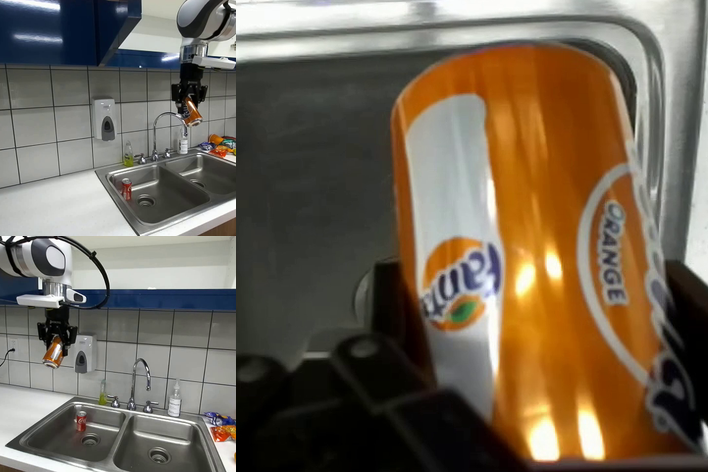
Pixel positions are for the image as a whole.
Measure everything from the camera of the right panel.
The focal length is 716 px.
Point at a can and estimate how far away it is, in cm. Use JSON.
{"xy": [517, 172], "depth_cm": 14.1}
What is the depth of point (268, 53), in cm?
51.8
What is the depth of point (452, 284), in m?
0.141
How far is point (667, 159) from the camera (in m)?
0.566
